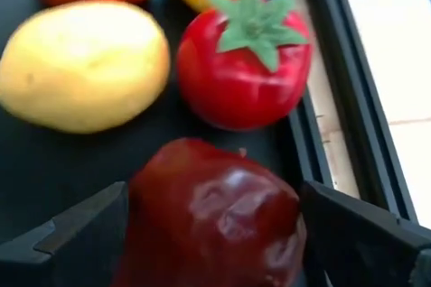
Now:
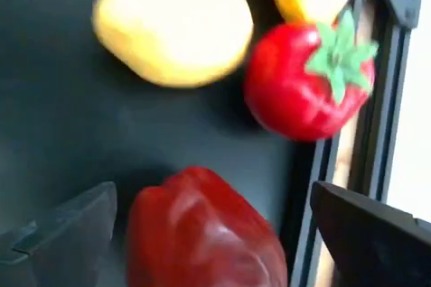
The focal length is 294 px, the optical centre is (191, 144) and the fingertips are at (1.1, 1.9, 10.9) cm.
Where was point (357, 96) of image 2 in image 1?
[298, 54]
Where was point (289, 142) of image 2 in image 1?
[262, 132]
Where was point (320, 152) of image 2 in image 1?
[299, 131]
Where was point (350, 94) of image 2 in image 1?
[288, 56]
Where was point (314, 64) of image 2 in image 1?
[230, 41]
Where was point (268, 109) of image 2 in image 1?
[213, 109]
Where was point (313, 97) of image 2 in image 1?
[248, 76]
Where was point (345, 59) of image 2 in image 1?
[263, 23]
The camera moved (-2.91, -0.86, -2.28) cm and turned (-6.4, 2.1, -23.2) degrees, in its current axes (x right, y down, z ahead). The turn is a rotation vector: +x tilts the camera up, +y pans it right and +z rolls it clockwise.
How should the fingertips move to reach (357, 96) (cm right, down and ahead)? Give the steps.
Match in image 1: (298, 54)
Lens distortion: small
With the camera's turn undone = (298, 54) rotated by (6.4, -2.1, 23.2) degrees = (323, 68)
Parallax in x = 323 - 357 = -34 px
Pixels from centre = 323 - 191 = 132 px
Depth = (focal length * move right - pixels from centre * move ahead) / parallax = (294 * (-2.91) - 132 * (-2.28)) / (-34) = (-855.54 - (-300.96)) / (-34) = -554.58 / (-34) = 16.3 cm
Right of the camera = (x - centre x) * depth / focal length = (357 - 191) * 16.3 / 294 = 9.2 cm
Down from the camera = (y - centre y) * depth / focal length = (96 - 144) * 16.3 / 294 = -2.7 cm
From the fingertips = (right, down, depth) - fingertips = (9.2, -2.7, 16.3) - (1.1, 1.9, 10.9) = (8.1, -4.6, 5.4) cm
Would the fingertips close on that exact spot? no
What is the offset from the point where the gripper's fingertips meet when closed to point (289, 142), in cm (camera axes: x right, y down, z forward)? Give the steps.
Match in image 1: (262, 132)
Lens distortion: small
With the camera's turn undone = (262, 132) rotated by (6.4, -2.1, 23.2) degrees = (257, 127)
Parallax in x = 257 - 289 = -32 px
Pixels from centre = 257 - 191 = 66 px
Depth = (focal length * move right - pixels from centre * move ahead) / parallax = (294 * (-2.91) - 66 * (-2.28)) / (-32) = (-855.54 - (-150.48)) / (-32) = -705.06 / (-32) = 22.0 cm
Right of the camera = (x - centre x) * depth / focal length = (289 - 191) * 22.0 / 294 = 7.3 cm
Down from the camera = (y - centre y) * depth / focal length = (142 - 144) * 22.0 / 294 = -0.1 cm
From the fingertips = (right, down, depth) - fingertips = (7.3, -0.1, 22.0) - (1.1, 1.9, 10.9) = (6.2, -2.0, 11.1) cm
Would the fingertips close on that exact spot? no
